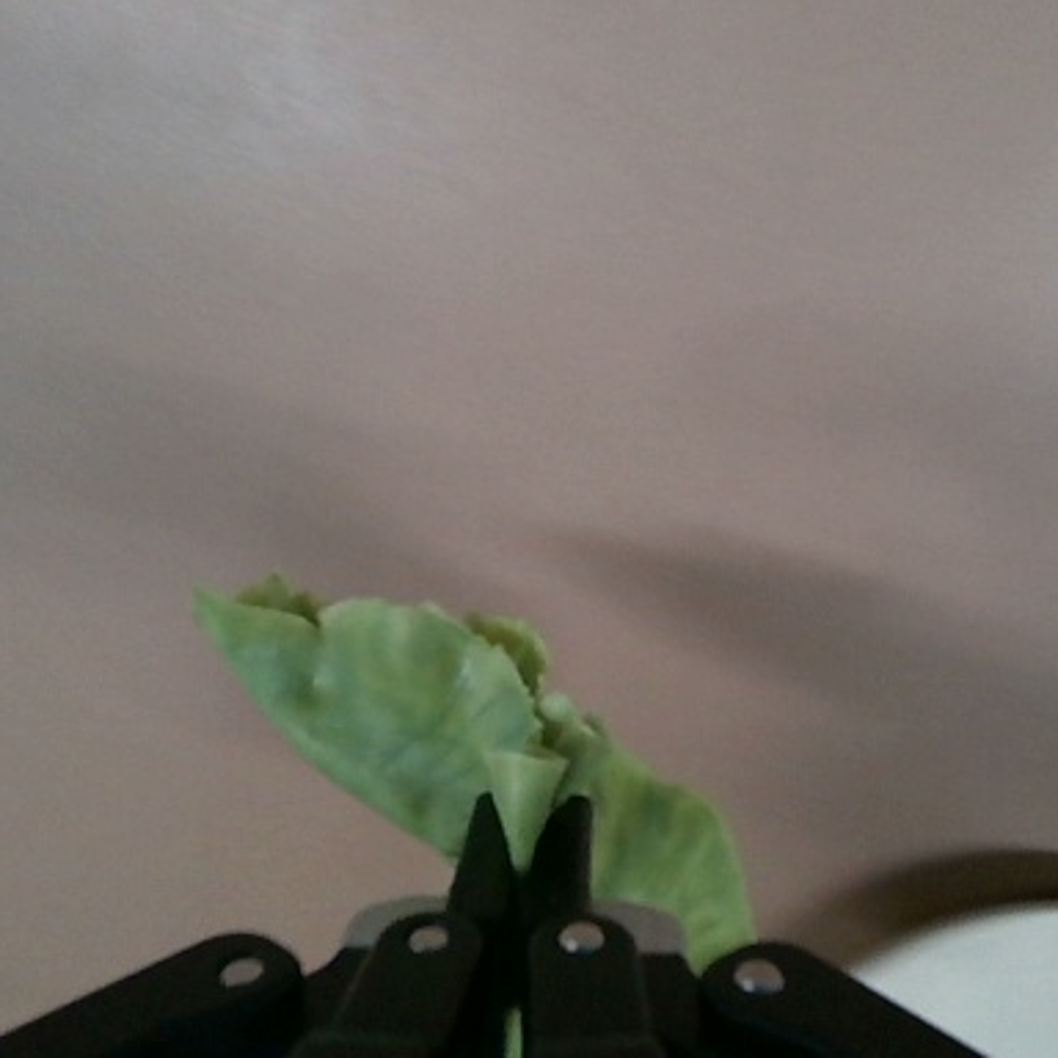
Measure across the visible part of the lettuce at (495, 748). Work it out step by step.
Actual size ≈ 9.9 cm
Edge pixels: (256, 584), (754, 926)
Size in pixels = sqrt((754 - 256)^2 + (926 - 584)^2) = 604 px
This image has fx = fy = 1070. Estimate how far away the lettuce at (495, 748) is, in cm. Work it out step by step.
Depth = focal length * actual size / size in pixels = 1070 * 9.9 / 604 = 17.5 cm
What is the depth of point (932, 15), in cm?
26.7
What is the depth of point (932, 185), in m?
0.28
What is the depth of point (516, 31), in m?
0.28
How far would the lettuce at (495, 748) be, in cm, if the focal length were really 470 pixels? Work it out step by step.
Depth = focal length * actual size / size in pixels = 470 * 9.9 / 604 = 7.7 cm
